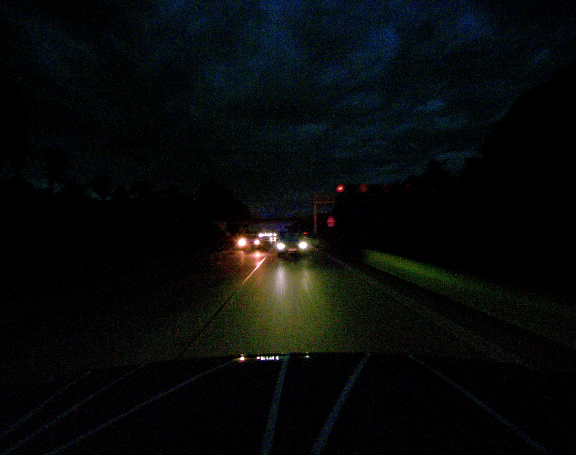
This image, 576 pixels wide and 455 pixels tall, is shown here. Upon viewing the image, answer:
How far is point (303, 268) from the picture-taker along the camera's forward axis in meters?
10.6

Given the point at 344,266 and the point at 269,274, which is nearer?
the point at 269,274

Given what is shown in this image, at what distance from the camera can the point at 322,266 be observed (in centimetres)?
1078

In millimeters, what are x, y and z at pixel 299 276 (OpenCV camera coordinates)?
(407, 1770, 8549)

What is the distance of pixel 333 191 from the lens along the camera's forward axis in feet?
132

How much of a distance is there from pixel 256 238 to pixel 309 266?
1444 centimetres

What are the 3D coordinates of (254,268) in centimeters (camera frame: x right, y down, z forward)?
(-158, 190, 1111)

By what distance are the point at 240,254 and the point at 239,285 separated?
11153 mm

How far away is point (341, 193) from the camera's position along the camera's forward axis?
39251 mm

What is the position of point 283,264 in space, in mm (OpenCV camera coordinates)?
(-237, 1864, 11986)

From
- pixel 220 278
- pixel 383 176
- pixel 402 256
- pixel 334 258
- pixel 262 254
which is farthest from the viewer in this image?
pixel 383 176

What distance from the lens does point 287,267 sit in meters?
10.9

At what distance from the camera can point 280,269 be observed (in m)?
10.4

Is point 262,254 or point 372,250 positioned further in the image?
point 262,254

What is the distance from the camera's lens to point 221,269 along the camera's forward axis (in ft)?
35.9

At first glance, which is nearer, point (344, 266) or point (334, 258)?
point (344, 266)

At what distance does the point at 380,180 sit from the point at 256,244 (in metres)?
26.9

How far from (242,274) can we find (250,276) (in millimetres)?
505

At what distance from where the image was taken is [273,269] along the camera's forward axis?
1066 cm

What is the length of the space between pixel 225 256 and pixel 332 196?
27.9 metres

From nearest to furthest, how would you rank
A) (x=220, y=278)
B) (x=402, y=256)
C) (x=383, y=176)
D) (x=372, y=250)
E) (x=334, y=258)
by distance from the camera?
(x=402, y=256) → (x=220, y=278) → (x=372, y=250) → (x=334, y=258) → (x=383, y=176)

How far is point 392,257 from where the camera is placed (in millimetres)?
8209

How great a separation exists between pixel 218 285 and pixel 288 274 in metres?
2.78
